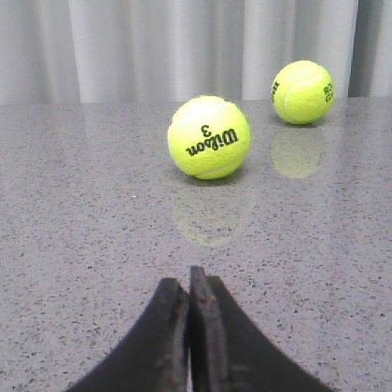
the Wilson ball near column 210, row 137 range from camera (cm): 35.6
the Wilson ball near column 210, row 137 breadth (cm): 6.7
